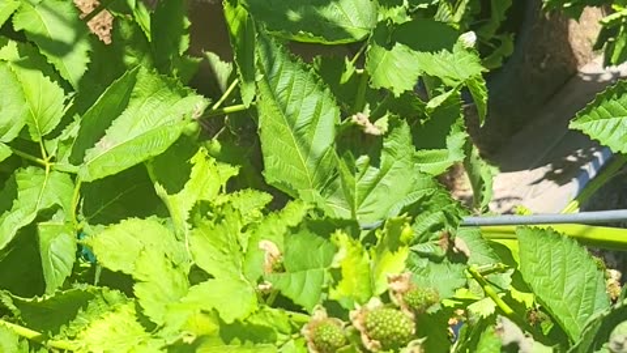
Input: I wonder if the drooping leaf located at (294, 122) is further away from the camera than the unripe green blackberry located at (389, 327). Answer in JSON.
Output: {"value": true}
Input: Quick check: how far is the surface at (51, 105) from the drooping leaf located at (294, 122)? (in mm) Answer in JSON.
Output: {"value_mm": 122}
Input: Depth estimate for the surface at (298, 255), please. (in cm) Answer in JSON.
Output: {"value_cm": 54.3}
